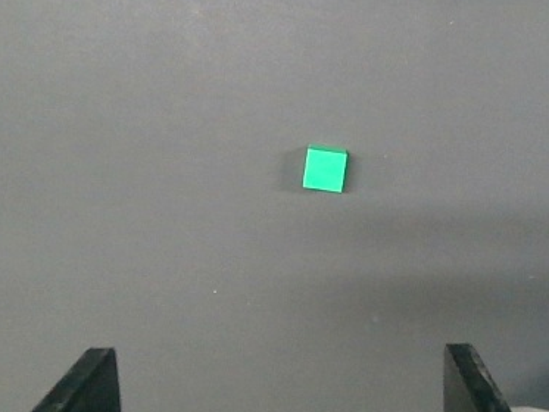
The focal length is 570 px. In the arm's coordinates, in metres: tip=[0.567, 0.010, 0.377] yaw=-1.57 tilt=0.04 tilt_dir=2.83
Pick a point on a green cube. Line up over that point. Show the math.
Green cube: at (326, 164)
Where the gripper would land: (313, 188)
Gap right in the image: about 0.012 m
Gap up in the image: about 0.023 m
Image right, in the arm's axes = (cos(yaw), sin(yaw)) = (cos(-1.57), sin(-1.57)) = (0.001, -1.000)
Image up, in the arm's axes = (-sin(yaw), cos(yaw)) = (1.000, 0.001)
Move = gap right * image right + gap up * image up = 0.012 * (0.001, -1.000) + 0.023 * (1.000, 0.001) = (0.023, -0.012) m
Target = tip + move = (0.567, 0.010) + (0.023, -0.012) = (0.590, -0.002) m
Length of the move = sqrt(0.023^2 + (-0.012)^2) = 0.026 m
Already lined up (within 0.02 m)? 0.026 >= 0.02, so no
